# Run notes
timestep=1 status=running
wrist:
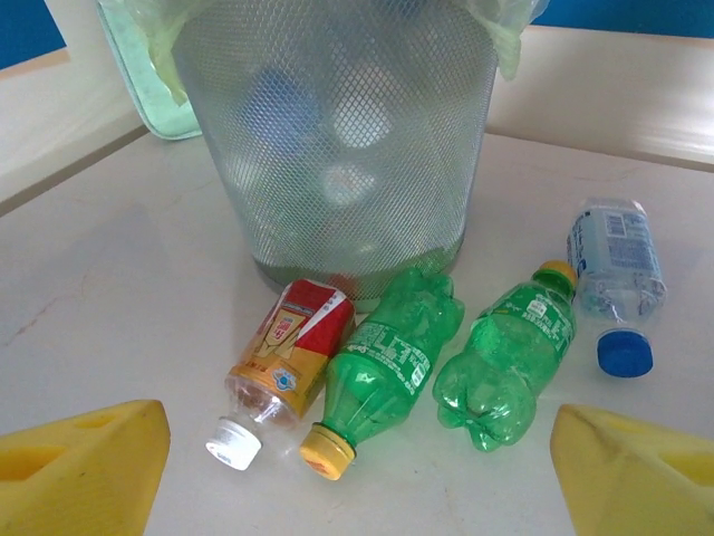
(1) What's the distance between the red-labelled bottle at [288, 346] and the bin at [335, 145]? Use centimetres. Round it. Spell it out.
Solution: thirteen centimetres
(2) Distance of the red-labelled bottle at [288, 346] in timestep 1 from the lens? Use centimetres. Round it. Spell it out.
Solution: twenty-nine centimetres
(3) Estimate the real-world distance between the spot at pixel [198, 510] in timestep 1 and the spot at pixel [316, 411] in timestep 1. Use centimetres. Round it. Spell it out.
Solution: ten centimetres
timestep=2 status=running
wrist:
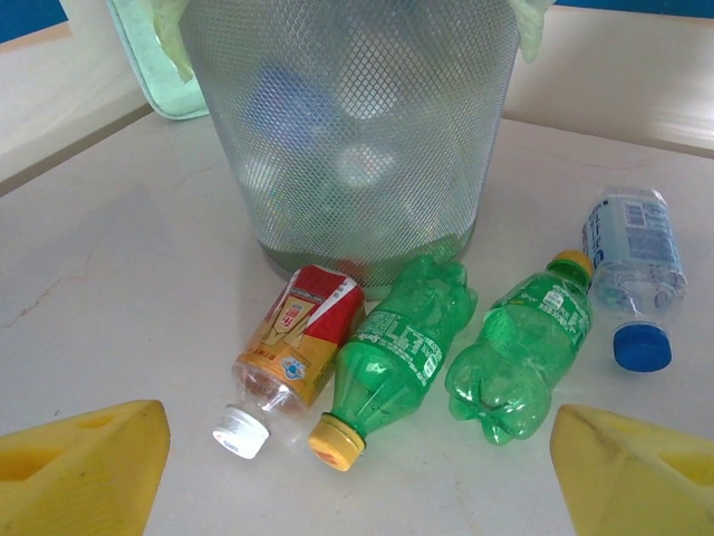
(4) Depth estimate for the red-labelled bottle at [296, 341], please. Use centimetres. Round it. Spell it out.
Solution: twenty-eight centimetres
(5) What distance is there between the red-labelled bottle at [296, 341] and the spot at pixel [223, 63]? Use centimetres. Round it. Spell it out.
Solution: seventeen centimetres
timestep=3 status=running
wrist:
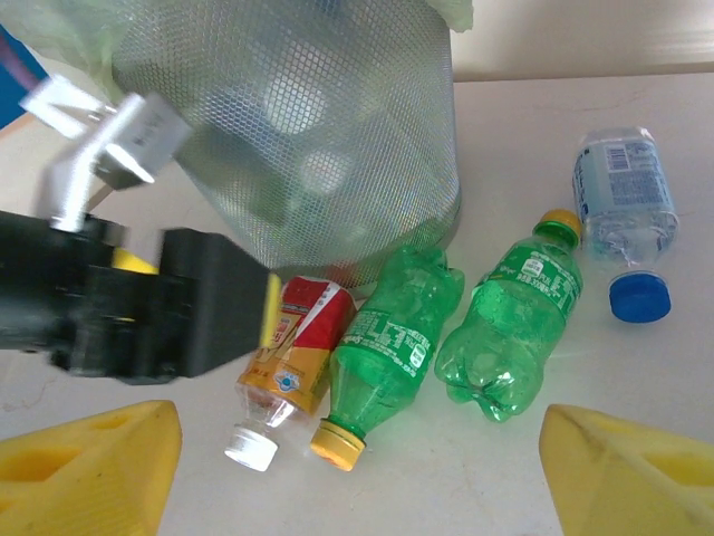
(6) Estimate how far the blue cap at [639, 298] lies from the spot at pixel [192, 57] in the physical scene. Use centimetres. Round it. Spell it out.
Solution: twenty-nine centimetres
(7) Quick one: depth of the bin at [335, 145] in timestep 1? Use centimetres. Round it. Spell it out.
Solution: twenty-six centimetres
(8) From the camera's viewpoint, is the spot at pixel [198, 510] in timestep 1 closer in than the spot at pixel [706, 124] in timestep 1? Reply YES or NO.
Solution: YES
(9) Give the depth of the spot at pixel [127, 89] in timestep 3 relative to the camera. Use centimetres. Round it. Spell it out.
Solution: twenty-five centimetres
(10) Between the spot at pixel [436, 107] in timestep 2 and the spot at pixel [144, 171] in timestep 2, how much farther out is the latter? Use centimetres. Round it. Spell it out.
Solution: twenty-nine centimetres
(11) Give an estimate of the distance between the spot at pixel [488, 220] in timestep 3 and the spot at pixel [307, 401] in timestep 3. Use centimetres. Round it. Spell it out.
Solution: twenty-three centimetres
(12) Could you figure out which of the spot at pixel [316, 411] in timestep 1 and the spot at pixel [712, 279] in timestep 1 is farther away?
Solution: the spot at pixel [712, 279] in timestep 1
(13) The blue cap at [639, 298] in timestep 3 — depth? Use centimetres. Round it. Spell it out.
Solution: twenty-seven centimetres
